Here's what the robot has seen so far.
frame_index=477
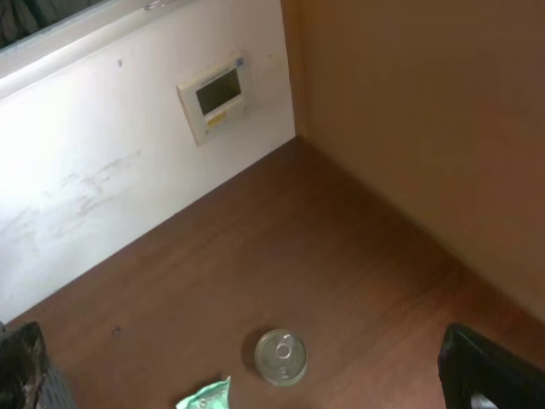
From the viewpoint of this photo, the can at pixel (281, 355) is 56.7cm away.
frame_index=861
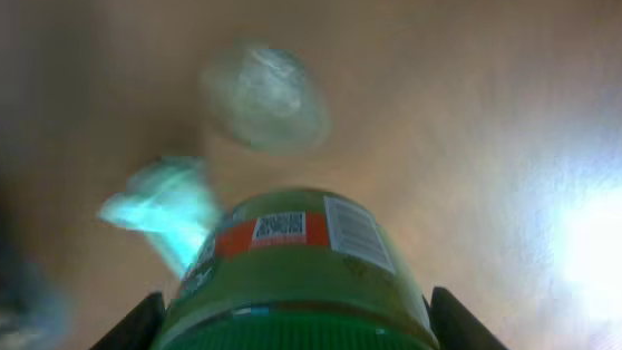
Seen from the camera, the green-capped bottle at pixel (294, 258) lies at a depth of 7.1cm.
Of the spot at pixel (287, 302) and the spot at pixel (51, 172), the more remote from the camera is the spot at pixel (51, 172).
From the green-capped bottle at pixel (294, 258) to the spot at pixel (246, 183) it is 25.0cm.
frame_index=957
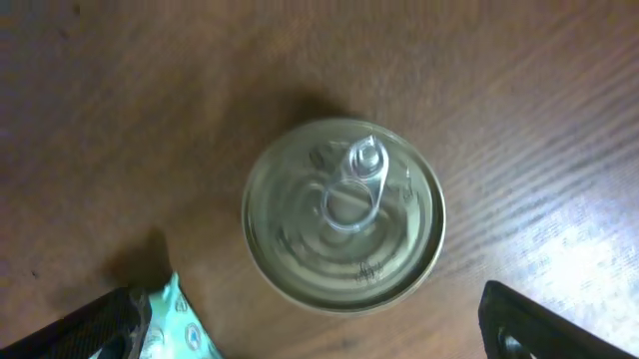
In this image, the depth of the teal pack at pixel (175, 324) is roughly 14.6cm.
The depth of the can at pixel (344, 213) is 12.3cm.
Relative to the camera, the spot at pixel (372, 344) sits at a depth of 16.9cm.
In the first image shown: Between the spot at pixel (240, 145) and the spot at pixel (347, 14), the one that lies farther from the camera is the spot at pixel (240, 145).
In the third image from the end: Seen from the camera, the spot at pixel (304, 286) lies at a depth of 66.2cm.
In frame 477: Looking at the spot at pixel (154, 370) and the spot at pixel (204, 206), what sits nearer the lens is the spot at pixel (154, 370).
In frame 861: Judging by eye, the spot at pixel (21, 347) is 30.1cm from the camera.
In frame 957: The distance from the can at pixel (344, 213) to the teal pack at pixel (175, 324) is 9.5cm.
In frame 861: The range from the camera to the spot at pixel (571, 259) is 28.0cm.
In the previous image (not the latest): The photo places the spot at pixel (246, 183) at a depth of 31.5cm.
